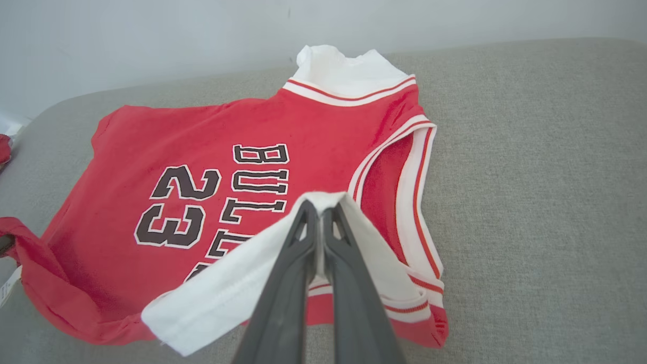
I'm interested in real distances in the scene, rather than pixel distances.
(1) Based on this photo, what's the distance between point column 176, row 231 and point column 586, row 326?
Solution: 33.4 centimetres
(2) Based on this photo, what's the distance between point column 47, row 201 and point column 463, row 290?
Solution: 46.6 centimetres
(3) Based on this photo, what's the distance between point column 529, row 163 and point column 434, row 187?
Solution: 8.7 centimetres
(4) I'd like the distance from the camera to point column 463, row 290.
Solution: 18.6 centimetres
(5) Need depth of point column 556, row 8 from the camera.
Solution: 39.5 centimetres
(6) Say the depth of point column 586, row 326.
Solution: 16.3 centimetres
